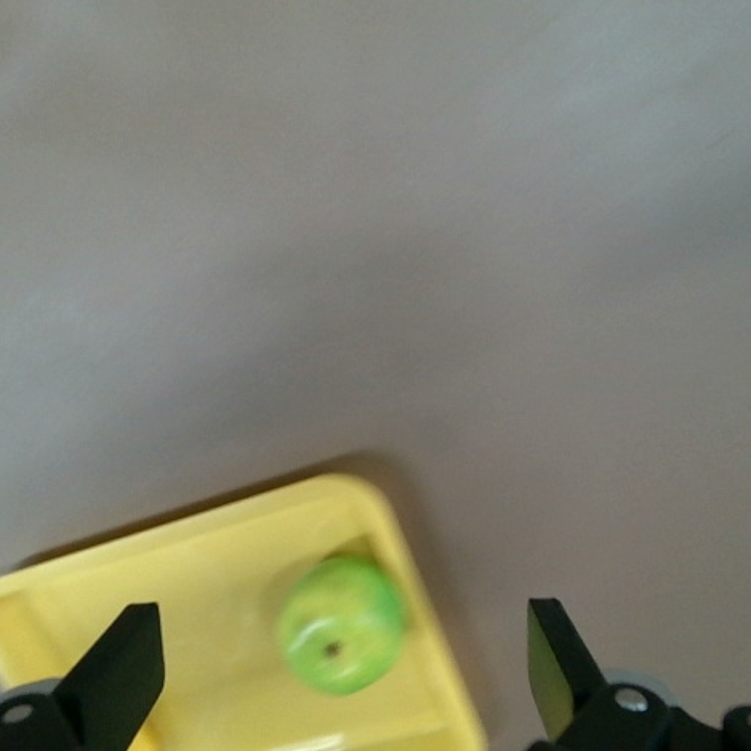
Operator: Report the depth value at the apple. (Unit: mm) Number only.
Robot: 382
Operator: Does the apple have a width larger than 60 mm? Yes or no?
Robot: yes
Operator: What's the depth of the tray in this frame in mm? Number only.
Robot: 451
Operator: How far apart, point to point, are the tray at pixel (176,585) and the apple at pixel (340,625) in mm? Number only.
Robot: 143
